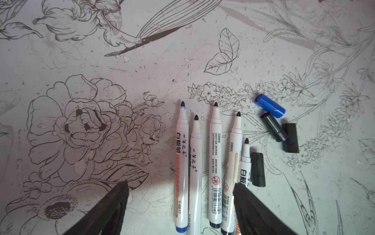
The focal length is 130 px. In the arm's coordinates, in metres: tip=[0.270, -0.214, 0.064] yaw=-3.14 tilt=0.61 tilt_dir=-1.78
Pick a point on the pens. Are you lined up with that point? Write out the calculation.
Pens: pixel (214, 162)
Where the gripper would land if it went straight down: (171, 169)
Gap right in the image ≈ 0.047 m
Gap up in the image ≈ 0.008 m
Image right, in the arm's axes = (cos(yaw), sin(yaw)) = (cos(-3.14), sin(-3.14)) = (-1.000, -0.002)
Image up, in the arm's axes = (-sin(yaw), cos(yaw)) = (0.002, -1.000)
Move = gap right × image right + gap up × image up = 0.047 × (-1.000, -0.002) + 0.008 × (0.002, -1.000) = (-0.047, -0.008) m
Goal = tip + move = (0.270, -0.214) + (-0.047, -0.008) = (0.223, -0.222) m
Length of the move = √((-0.047)² + (-0.008)²) = 0.048 m
Lined up (within 0.02 m)? 0.048 ≥ 0.02, so no
